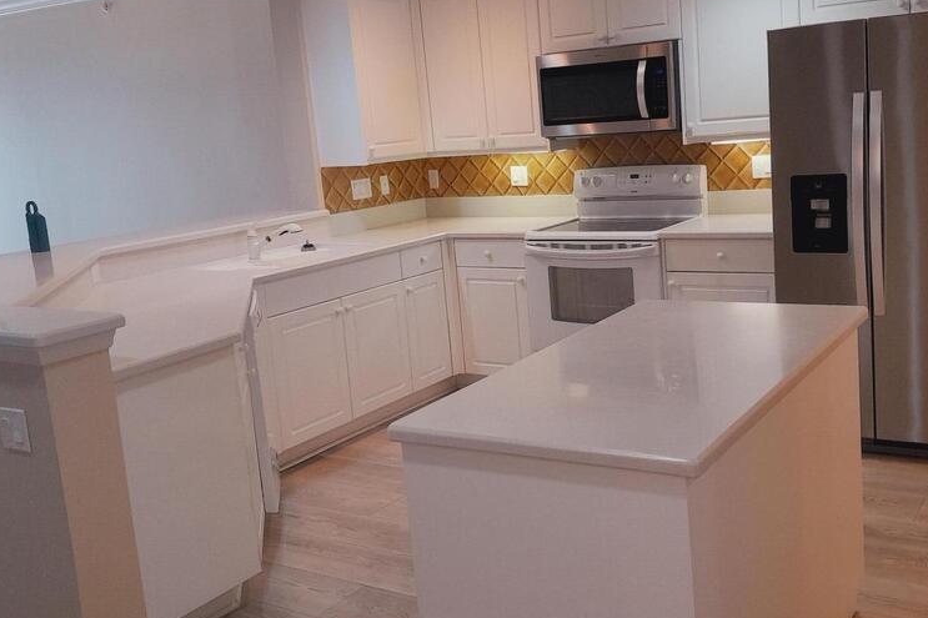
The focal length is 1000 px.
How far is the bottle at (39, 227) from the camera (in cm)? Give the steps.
Endpoints: (32, 201), (40, 253)
True size ≈ 23.8 cm
Apparent size = sqrt((40 - 32)^2 + (253 - 201)^2) = 53 px
Depth = focal length * true size / apparent size = 1000 * 23.8 / 53 = 449.1 cm
